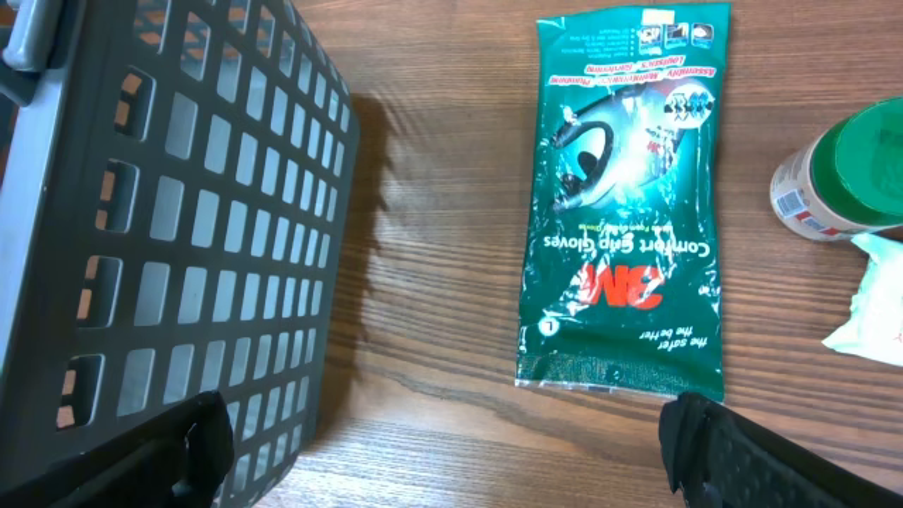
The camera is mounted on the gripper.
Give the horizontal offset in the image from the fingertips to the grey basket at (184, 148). Left by 116 mm.
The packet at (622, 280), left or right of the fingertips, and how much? Right by 123 mm.
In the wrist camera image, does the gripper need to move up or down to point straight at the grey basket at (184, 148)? Up.
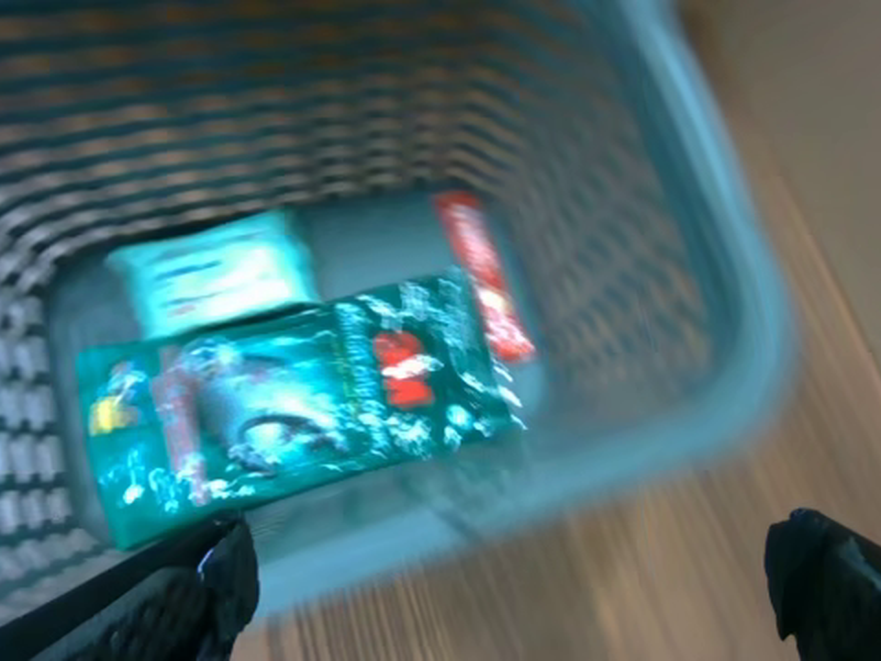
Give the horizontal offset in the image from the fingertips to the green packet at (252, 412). Left by 196 mm.
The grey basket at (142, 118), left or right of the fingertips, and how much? Left by 222 mm.
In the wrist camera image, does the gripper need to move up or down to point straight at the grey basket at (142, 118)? Up.
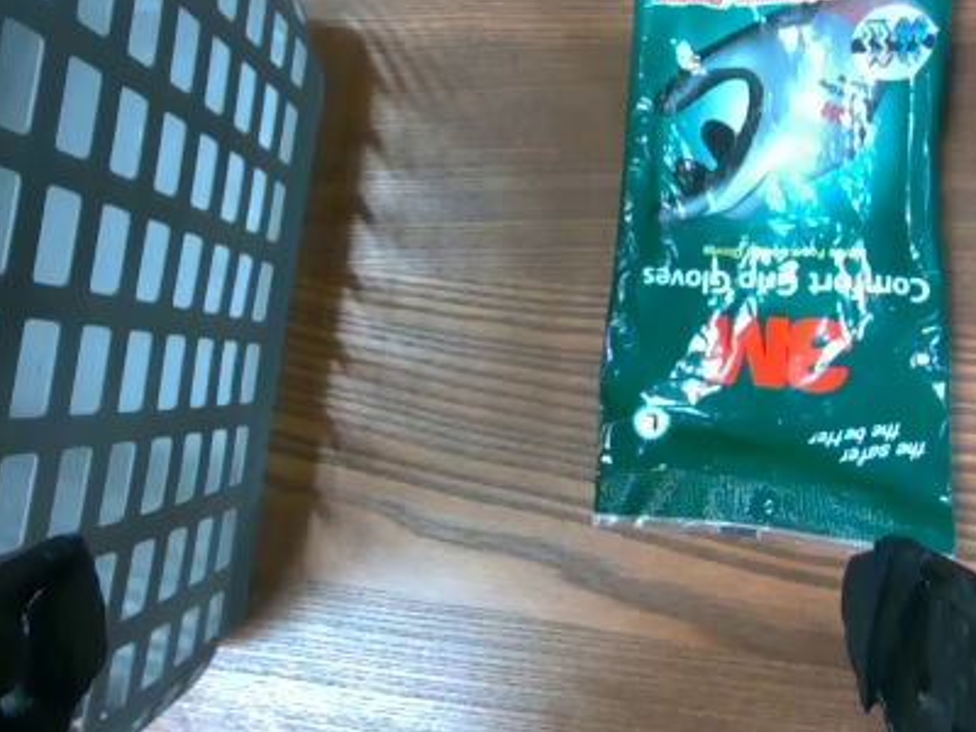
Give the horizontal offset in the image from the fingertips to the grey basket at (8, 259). Left by 119 mm.
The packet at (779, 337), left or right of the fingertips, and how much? Right by 123 mm.
